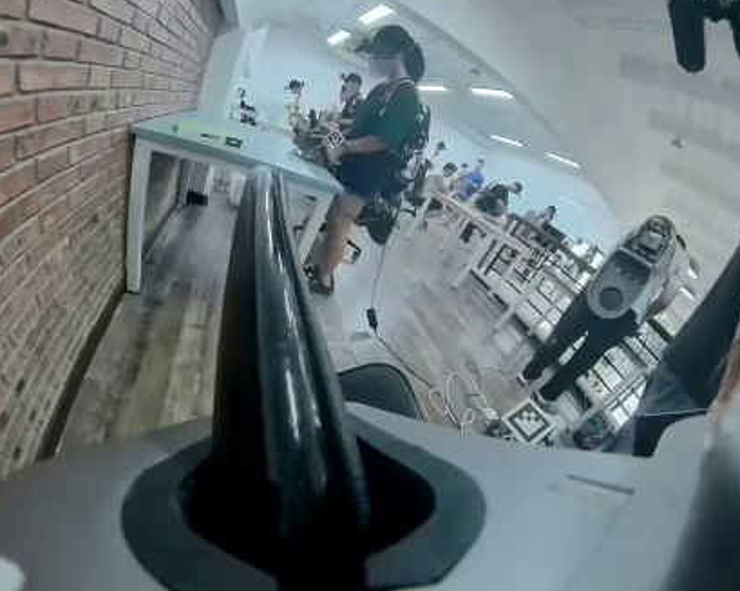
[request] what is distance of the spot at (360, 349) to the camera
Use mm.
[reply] 1526mm
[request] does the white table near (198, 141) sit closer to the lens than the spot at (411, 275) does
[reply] yes
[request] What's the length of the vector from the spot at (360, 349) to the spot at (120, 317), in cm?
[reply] 120.6cm
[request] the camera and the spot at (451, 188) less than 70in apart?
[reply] no
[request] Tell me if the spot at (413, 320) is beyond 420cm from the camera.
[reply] no
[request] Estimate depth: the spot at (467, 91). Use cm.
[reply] 403.9cm
